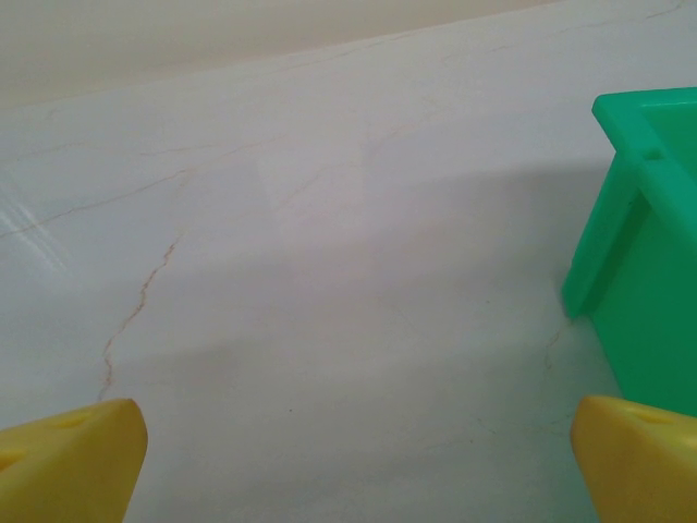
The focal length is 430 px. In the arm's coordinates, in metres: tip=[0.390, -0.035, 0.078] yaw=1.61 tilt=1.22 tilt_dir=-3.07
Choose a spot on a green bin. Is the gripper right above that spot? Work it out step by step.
Green bin: at (633, 275)
Where the gripper would land: (373, 501)
Gap right in the picture ≈ 0.088 m
Gap up in the picture ≈ 0.052 m
Picture right, in the arm's axes = (cos(yaw), sin(yaw)) = (cos(1.61), sin(1.61)) = (-0.039, 0.999)
Picture up, in the arm's axes = (-sin(yaw), cos(yaw)) = (-0.999, -0.039)
Move = gap right × picture right + gap up × picture up = 0.088 × (-0.039, 0.999) + 0.052 × (-0.999, -0.039) = (-0.055, 0.086) m
Goal = tip + move = (0.390, -0.035) + (-0.055, 0.086) = (0.335, 0.051) m
Length of the move = √((-0.055)² + 0.086²) = 0.102 m
Lined up (within 0.02 m)? 0.102 ≥ 0.02, so no
